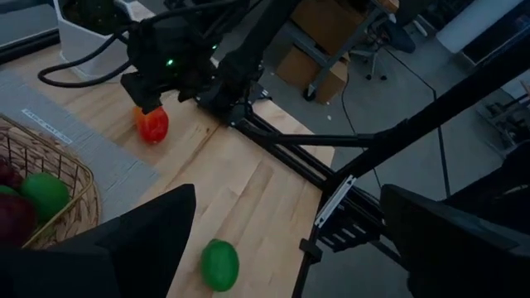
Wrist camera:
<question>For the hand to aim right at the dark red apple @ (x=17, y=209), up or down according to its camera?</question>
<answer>Down.</answer>
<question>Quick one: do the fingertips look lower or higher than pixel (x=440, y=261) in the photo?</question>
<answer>Higher.</answer>
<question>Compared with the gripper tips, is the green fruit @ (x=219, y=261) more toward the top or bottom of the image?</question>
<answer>Bottom.</answer>
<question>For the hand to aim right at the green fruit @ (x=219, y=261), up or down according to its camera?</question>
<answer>Down.</answer>
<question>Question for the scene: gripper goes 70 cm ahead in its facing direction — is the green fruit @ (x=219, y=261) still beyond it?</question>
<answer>No.</answer>
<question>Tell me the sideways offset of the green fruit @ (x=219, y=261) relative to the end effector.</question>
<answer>Left: 9.2 cm.</answer>
